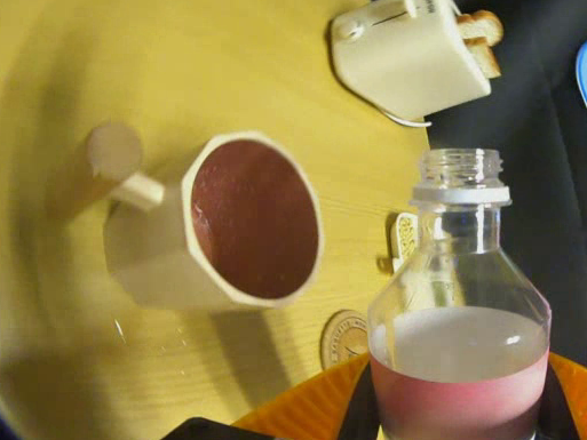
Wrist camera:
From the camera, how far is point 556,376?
The camera is 91 millimeters from point 556,376.
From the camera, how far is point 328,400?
The camera is 108 millimeters from point 328,400.
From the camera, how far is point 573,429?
The camera is 63 millimeters from point 573,429.
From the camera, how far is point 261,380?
The camera is 210 millimeters from point 261,380.
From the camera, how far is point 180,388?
The camera is 173 millimeters from point 180,388.
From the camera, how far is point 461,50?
The camera is 358 millimeters from point 461,50.
